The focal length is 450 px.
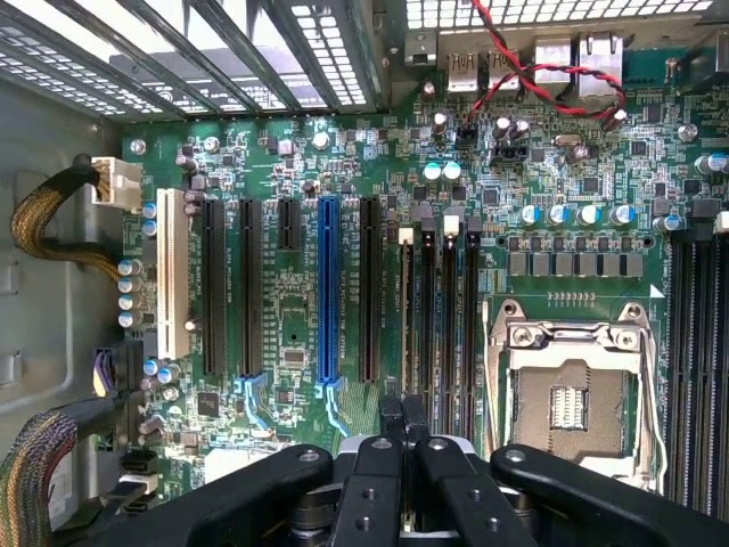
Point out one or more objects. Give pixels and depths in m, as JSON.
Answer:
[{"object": "CPU socket", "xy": [568, 398], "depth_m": 0.211}]

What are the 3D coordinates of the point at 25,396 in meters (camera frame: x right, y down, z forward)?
(-0.147, 0.051, 0.193)

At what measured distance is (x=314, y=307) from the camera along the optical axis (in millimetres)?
228

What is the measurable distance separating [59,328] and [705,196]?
307mm

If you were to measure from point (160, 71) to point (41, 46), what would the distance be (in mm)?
38

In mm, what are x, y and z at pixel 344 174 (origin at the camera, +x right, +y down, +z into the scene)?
(-10, -52, 224)

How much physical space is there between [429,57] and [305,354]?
0.495ft

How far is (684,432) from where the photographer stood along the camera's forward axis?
0.204 meters

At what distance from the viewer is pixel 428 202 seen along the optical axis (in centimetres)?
21.9

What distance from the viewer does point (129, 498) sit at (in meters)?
0.229

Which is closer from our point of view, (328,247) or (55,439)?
(55,439)

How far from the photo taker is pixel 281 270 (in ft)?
0.756

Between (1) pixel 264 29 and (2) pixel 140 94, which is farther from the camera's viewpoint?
(2) pixel 140 94

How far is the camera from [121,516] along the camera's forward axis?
234 millimetres

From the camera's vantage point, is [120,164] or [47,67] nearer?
[47,67]

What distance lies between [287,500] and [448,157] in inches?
6.74

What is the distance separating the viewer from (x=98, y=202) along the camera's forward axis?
0.711 ft

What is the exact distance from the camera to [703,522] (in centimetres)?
7.6
